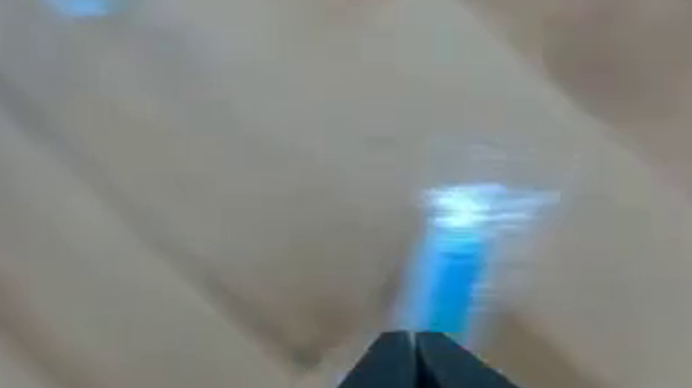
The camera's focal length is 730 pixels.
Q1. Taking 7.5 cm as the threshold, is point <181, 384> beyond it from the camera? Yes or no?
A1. Yes

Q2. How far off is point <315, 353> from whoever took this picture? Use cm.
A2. 17.6 cm

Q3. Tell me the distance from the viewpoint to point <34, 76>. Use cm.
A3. 18.3 cm

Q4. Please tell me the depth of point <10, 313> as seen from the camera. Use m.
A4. 0.181 m

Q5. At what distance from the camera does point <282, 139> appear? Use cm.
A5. 17.8 cm

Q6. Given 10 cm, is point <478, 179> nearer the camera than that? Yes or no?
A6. No

